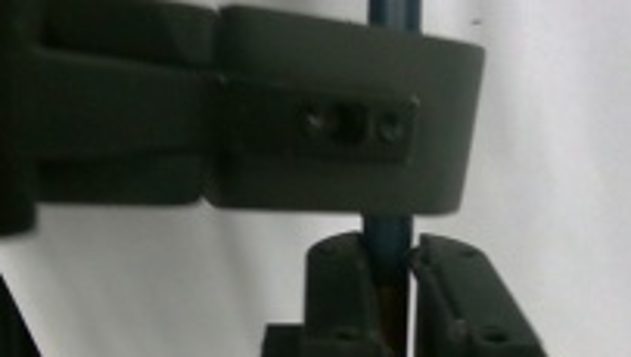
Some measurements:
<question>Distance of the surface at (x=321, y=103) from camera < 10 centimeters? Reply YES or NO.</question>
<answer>YES</answer>
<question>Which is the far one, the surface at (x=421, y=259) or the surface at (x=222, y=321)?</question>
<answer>surface at (x=222, y=321)</answer>
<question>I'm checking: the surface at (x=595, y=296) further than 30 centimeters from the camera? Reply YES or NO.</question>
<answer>NO</answer>
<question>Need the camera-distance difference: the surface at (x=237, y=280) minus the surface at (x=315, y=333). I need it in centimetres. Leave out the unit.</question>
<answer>8.7</answer>
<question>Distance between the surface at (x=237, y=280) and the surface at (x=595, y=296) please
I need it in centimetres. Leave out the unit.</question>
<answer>8.2</answer>
